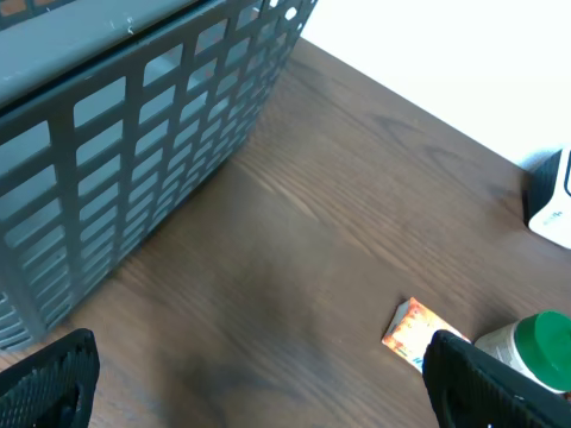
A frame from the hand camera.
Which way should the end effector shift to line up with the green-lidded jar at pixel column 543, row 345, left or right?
Right
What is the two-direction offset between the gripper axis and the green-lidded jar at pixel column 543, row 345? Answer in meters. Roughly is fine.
Right by 0.24 m, down by 0.17 m
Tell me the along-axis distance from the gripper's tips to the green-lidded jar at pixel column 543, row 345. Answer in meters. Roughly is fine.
Approx. 0.18 m
